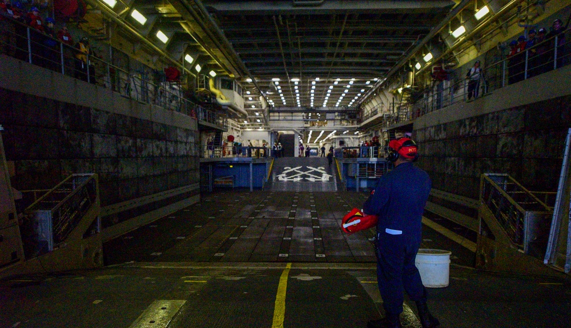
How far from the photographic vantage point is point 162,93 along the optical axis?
16.3 m

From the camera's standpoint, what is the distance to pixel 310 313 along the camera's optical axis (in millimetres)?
3305

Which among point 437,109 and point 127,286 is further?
point 437,109

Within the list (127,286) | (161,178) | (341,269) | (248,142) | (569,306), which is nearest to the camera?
(569,306)

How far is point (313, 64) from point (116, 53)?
47.5 feet

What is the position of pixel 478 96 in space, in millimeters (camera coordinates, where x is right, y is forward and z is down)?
(7315, 11078, -2572)

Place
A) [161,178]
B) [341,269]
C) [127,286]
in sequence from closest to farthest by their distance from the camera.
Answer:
1. [127,286]
2. [341,269]
3. [161,178]

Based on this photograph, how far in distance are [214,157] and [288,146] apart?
896 inches

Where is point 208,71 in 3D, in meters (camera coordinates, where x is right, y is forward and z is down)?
(-6.35, 24.03, -7.59)

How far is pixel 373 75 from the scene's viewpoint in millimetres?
25250

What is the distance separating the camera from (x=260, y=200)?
1817 cm

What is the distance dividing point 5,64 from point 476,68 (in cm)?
1595

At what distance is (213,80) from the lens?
25.9m

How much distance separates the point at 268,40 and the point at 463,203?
553 inches

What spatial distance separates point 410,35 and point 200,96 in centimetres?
1474

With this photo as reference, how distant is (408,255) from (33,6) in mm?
11282

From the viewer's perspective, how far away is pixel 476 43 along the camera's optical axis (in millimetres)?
14375

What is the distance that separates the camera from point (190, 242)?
30.8 feet

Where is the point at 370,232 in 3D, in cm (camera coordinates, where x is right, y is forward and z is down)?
(301, 1038, 243)

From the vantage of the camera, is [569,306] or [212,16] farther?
[212,16]

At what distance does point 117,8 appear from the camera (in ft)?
40.4

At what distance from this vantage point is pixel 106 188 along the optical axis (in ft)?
32.7
